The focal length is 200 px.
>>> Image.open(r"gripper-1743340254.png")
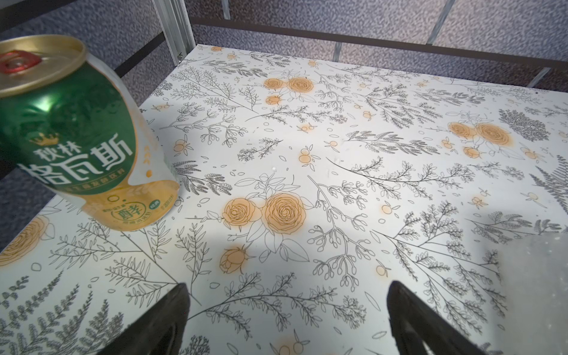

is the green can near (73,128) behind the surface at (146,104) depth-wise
No
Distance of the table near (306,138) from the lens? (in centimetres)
The table near (306,138) sits 24.1 centimeters from the camera.
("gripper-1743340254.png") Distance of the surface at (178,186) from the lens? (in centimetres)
The estimated depth of the surface at (178,186) from the camera is 17.6 centimeters.
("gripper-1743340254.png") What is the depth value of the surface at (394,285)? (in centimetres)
The scene depth at the surface at (394,285) is 9.1 centimeters.
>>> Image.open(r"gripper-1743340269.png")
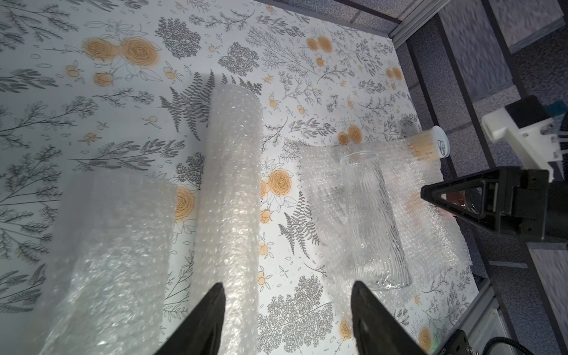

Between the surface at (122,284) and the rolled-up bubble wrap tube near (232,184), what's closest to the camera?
Of the surface at (122,284) and the rolled-up bubble wrap tube near (232,184), nearest the camera position is the surface at (122,284).
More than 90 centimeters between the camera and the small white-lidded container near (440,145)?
No
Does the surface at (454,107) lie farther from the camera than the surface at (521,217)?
Yes
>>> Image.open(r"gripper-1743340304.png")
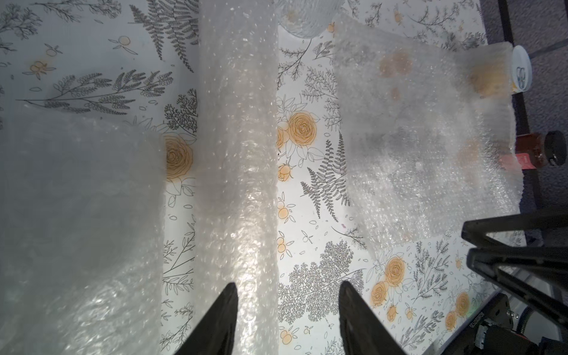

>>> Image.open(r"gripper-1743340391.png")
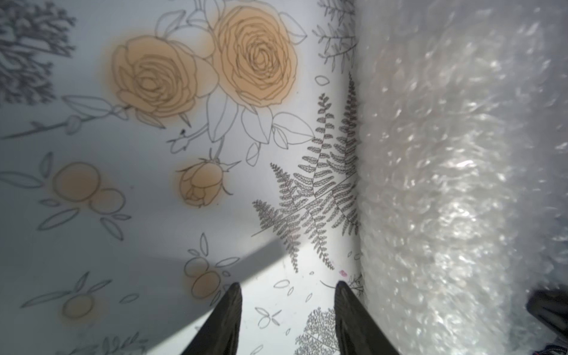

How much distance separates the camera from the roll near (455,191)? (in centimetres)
The distance between the lens and the roll near (455,191) is 7.9 centimeters.
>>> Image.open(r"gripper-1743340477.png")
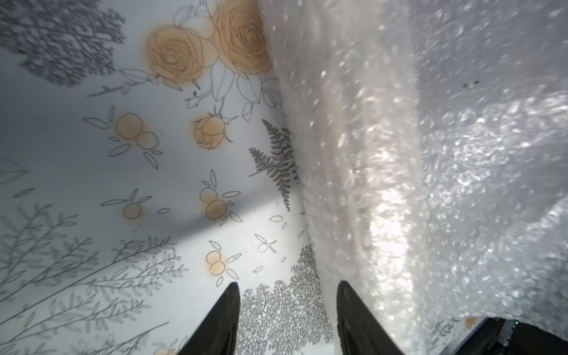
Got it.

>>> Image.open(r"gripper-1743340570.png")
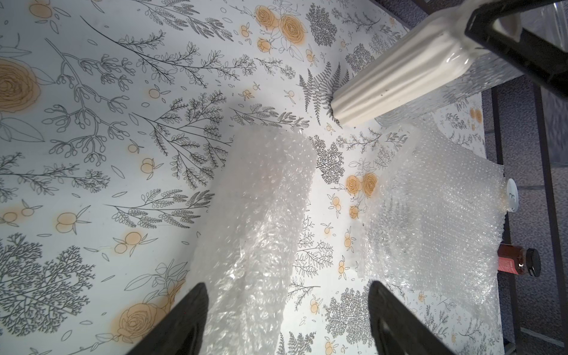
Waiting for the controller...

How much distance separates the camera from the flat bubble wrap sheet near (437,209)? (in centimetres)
The photo places the flat bubble wrap sheet near (437,209) at a depth of 41.9 centimeters.
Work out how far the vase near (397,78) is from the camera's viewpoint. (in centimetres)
The camera sees the vase near (397,78) at a depth of 20.6 centimeters.
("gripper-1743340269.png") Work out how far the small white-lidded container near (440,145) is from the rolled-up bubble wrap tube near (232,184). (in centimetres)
Measured point to point, the small white-lidded container near (440,145) and the rolled-up bubble wrap tube near (232,184) are 50.7 centimeters apart.
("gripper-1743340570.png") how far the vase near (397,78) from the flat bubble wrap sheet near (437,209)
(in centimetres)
The direct distance between the vase near (397,78) and the flat bubble wrap sheet near (437,209) works out to 33.5 centimeters.
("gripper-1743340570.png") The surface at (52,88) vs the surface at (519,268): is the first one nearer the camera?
Yes
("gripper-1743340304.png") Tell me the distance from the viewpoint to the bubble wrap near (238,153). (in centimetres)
Measured from the camera, the bubble wrap near (238,153) is 15.3 centimeters away.
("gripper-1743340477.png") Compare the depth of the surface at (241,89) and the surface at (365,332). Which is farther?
Ranking the surface at (241,89) and the surface at (365,332) by depth, the farther comes out as the surface at (241,89).
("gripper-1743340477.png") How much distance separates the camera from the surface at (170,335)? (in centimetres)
Along the camera's viewing axis, the surface at (170,335) is 12.7 centimeters out.
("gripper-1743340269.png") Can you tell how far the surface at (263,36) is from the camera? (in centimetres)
In camera coordinates, the surface at (263,36) has a depth of 37.4 centimeters.
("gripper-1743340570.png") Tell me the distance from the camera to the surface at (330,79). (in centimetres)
The scene depth at the surface at (330,79) is 31.4 centimeters.
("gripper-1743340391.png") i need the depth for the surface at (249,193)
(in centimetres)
The distance from the camera to the surface at (249,193) is 9.7 centimeters.
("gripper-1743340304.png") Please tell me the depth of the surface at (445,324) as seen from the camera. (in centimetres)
The distance between the lens and the surface at (445,324) is 33.7 centimeters.
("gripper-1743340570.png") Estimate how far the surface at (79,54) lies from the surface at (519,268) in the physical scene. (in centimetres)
The 3D distance between the surface at (519,268) and the surface at (79,54) comes to 80.5 centimeters.
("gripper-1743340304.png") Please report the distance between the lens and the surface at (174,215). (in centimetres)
The depth of the surface at (174,215) is 19.3 centimeters.
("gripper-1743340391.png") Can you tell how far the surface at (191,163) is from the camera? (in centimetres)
The surface at (191,163) appears at a camera distance of 8.3 centimeters.
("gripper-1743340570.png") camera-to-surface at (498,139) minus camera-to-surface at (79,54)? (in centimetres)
Depth-wise, the surface at (498,139) exceeds the surface at (79,54) by 44.0 centimeters.
